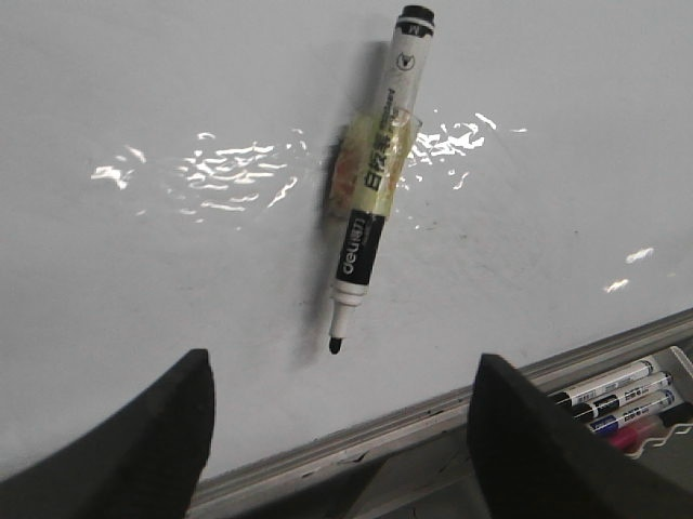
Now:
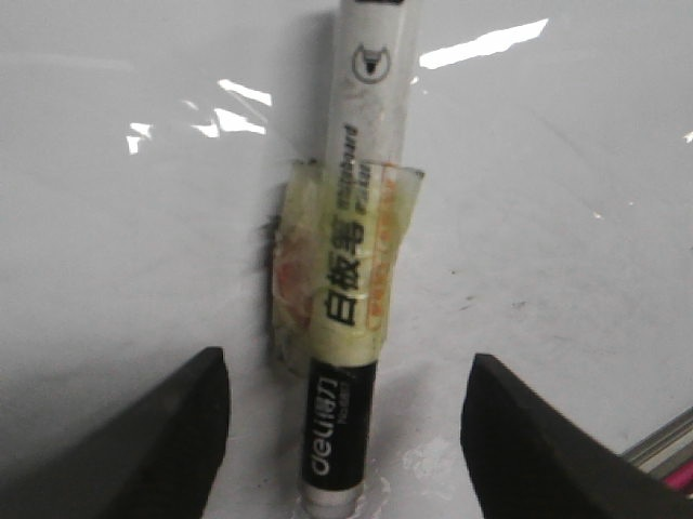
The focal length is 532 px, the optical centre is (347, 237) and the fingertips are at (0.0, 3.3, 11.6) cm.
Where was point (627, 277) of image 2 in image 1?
[532, 239]
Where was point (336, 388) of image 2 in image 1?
[364, 224]
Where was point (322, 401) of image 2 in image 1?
[355, 232]
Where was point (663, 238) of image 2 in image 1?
[556, 219]
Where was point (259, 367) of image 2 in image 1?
[314, 228]
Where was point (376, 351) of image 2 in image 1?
[386, 210]
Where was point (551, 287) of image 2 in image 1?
[484, 231]
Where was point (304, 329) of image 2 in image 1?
[350, 194]
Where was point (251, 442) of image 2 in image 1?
[302, 273]
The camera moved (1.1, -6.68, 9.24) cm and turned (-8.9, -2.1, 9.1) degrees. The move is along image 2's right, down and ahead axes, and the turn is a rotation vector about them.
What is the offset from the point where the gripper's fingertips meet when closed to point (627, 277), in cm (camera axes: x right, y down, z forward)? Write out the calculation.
Same point in image 1: (532, 239)
Lens distortion: small
With the camera's turn undone = (532, 239) rotated by (8.9, 2.1, -9.1) degrees = (549, 124)
Disparity in y = 124 - 277 = -153 px
Pixels from centre = 124 - 237 = -113 px
Depth = (focal length * move down - pixels from centre * move ahead) / disparity = (532 * (-6.68) - (-113) * 9.24) / (-153) = (-3553.76 - (-1044.12)) / (-153) = -2509.64 / (-153) = 16.4 cm
Right of the camera = (x - centre x) * depth / focal length = (627 - 347) * 16.4 / 532 = 8.6 cm
Down from the camera = (y - centre y) * depth / focal length = (277 - 237) * 16.4 / 532 = 1.2 cm
From the fingertips = (right, down, depth) - fingertips = (8.6, 1.2, 16.4) - (0.0, 3.3, 11.6) = (8.6, -2.1, 4.8) cm
Between the fingers? no
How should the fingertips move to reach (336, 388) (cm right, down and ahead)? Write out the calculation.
Same point in image 1: (364, 224)
Lens distortion: small
With the camera's turn undone = (364, 224) rotated by (8.9, 2.1, -9.1) degrees = (375, 136)
Disparity in y = 136 - 388 = -252 px
Pixels from centre = 136 - 237 = -101 px
Depth = (focal length * move down - pixels from centre * move ahead) / disparity = (532 * (-6.68) - (-101) * 9.24) / (-252) = (-3553.76 - (-933.24)) / (-252) = -2620.52 / (-252) = 10.4 cm
Right of the camera = (x - centre x) * depth / focal length = (336 - 347) * 10.4 / 532 = -0.2 cm
Down from the camera = (y - centre y) * depth / focal length = (388 - 237) * 10.4 / 532 = 3.0 cm
From the fingertips = (right, down, depth) - fingertips = (-0.2, 3.0, 10.4) - (0.0, 3.3, 11.6) = (-0.2, -0.3, -1.2) cm
Between the fingers? yes
